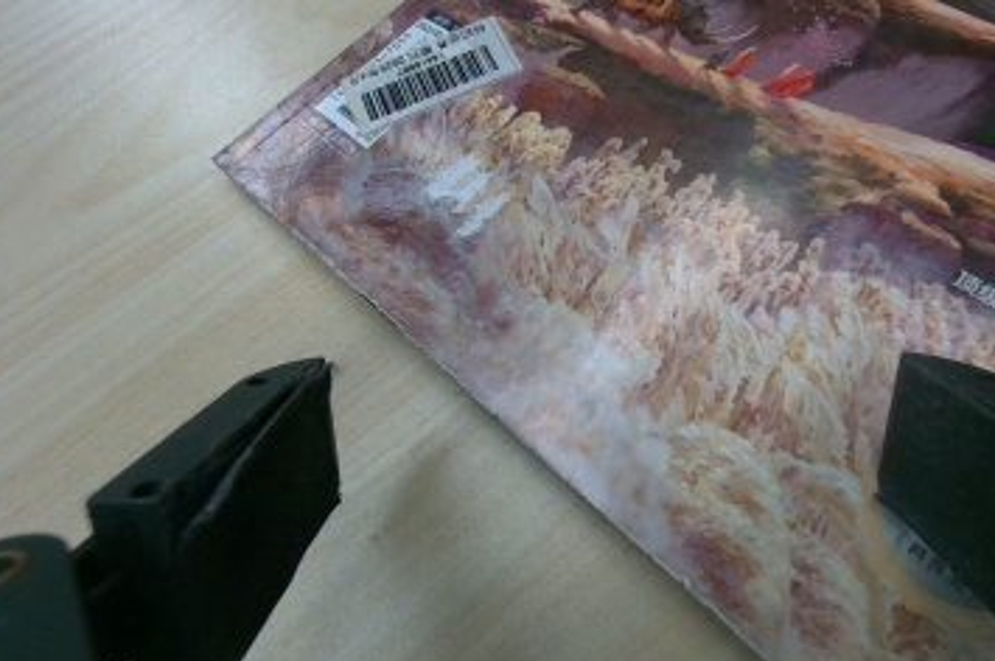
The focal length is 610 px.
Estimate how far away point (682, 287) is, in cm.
10.7
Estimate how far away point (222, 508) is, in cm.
6.3
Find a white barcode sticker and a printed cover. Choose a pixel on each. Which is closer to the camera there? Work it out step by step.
White barcode sticker: at (444, 68), depth ≈ 15.1 cm
Printed cover: at (766, 191), depth ≈ 11.2 cm
Depths: 11.2 < 15.1
Closer to the camera: printed cover
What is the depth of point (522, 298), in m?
0.125
